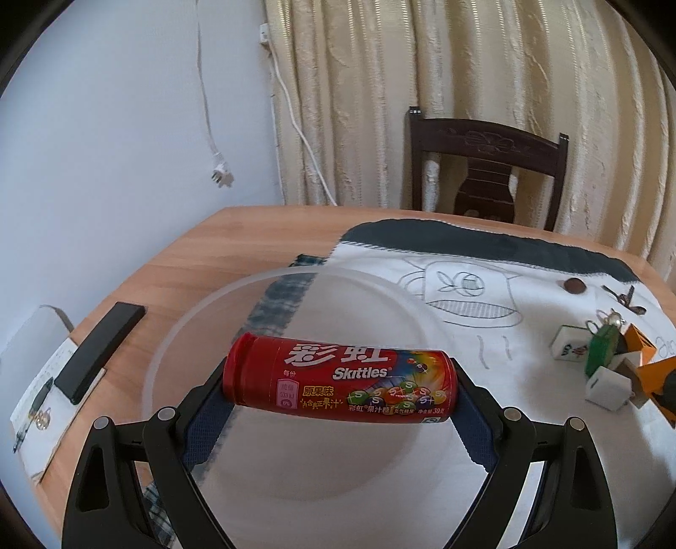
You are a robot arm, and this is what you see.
Q: The spot at [230, 247] vs the spot at [120, 332], which is nearer the lens?
A: The spot at [120, 332] is closer to the camera.
Q: farther from camera: the spot at [478, 354] or the spot at [281, 73]?
A: The spot at [281, 73], it's more distant.
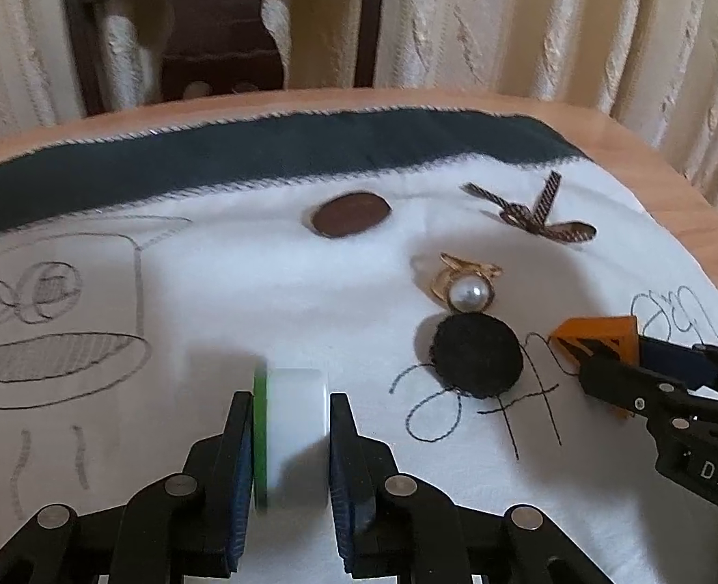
Q: The spot at [556, 353] vs the spot at [447, 459], which is nearer the lens?
A: The spot at [447, 459] is closer to the camera.
Q: farther from camera: the spot at [102, 338] or the spot at [65, 228]?
A: The spot at [65, 228], it's more distant.
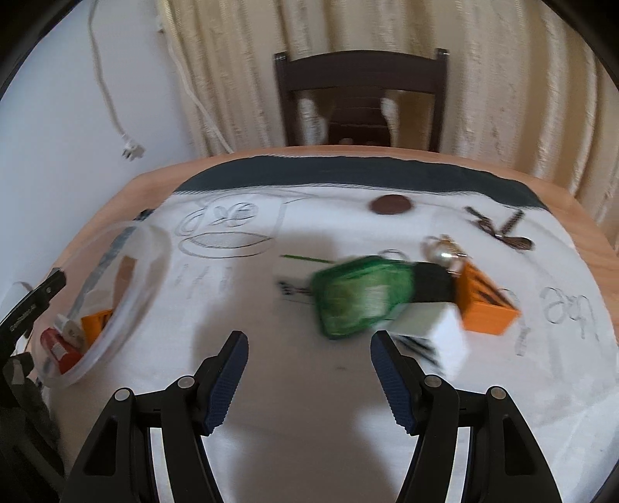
Q: The spot at [452, 283] vs the spot at [411, 148], which is nearer the lens?
A: The spot at [452, 283] is closer to the camera.
Q: farther from camera: the spot at [376, 425] or the spot at [266, 353]?
A: The spot at [266, 353], it's more distant.
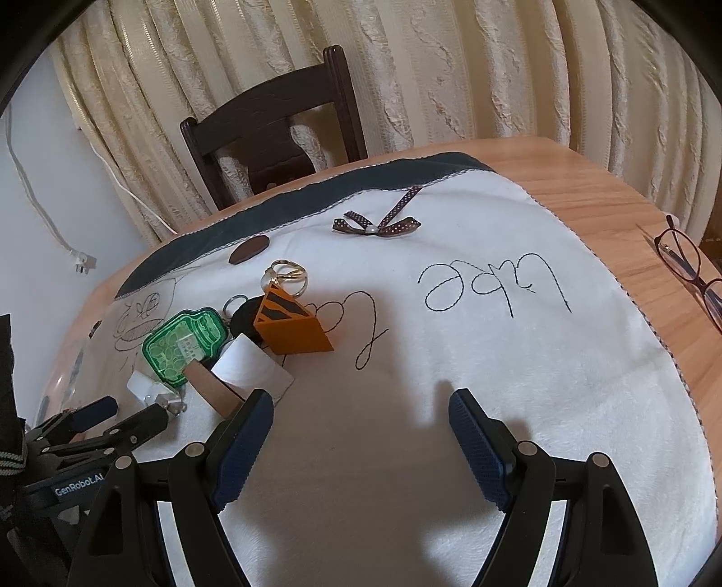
Q: The spot at [274, 496] vs the spot at [228, 440], which is nearer the lens?
A: The spot at [228, 440] is closer to the camera.
Q: farther from camera: the spot at [242, 359] or the spot at [342, 322]?
A: The spot at [342, 322], it's more distant.
